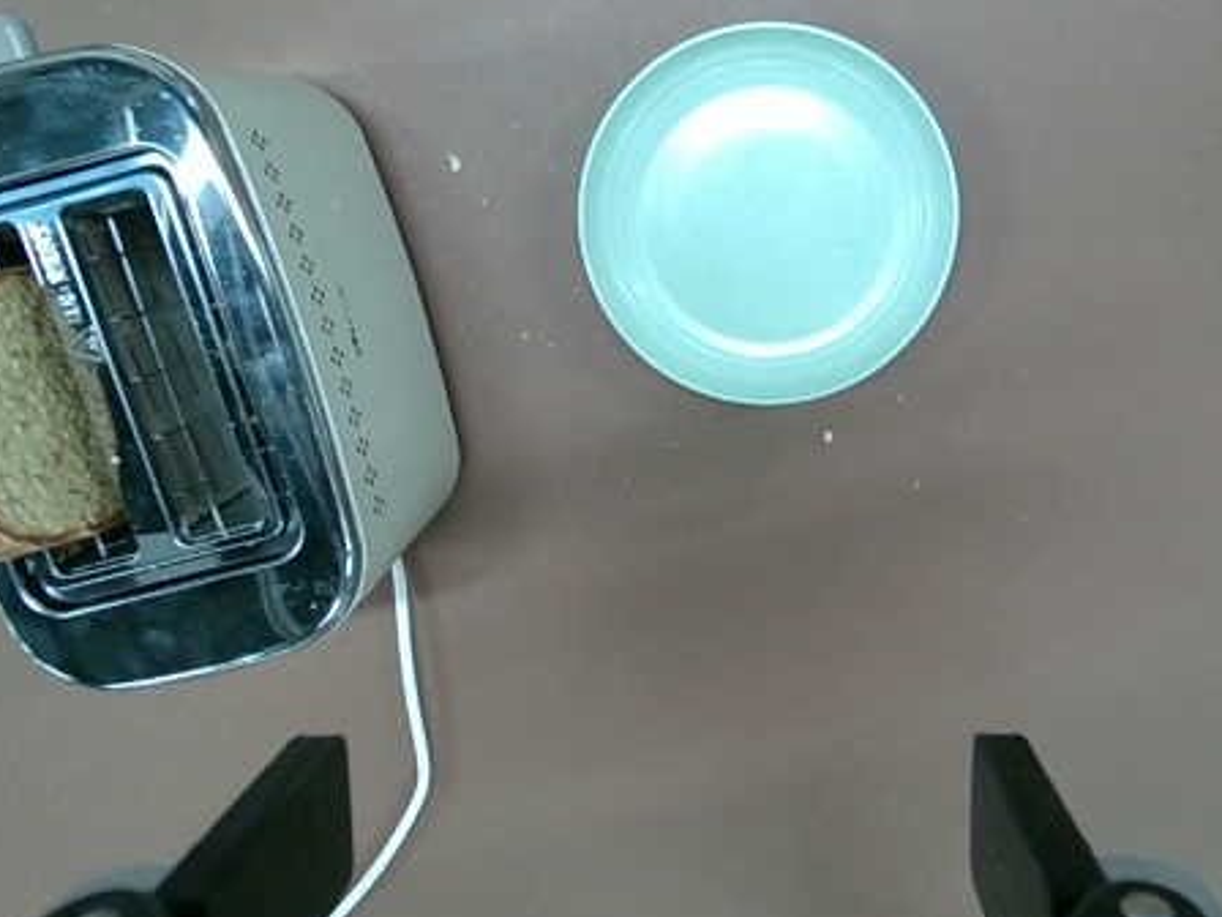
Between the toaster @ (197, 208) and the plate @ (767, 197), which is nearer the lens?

the toaster

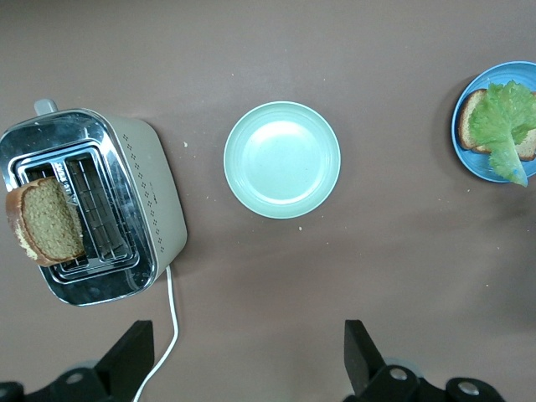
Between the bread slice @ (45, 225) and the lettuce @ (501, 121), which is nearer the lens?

the bread slice

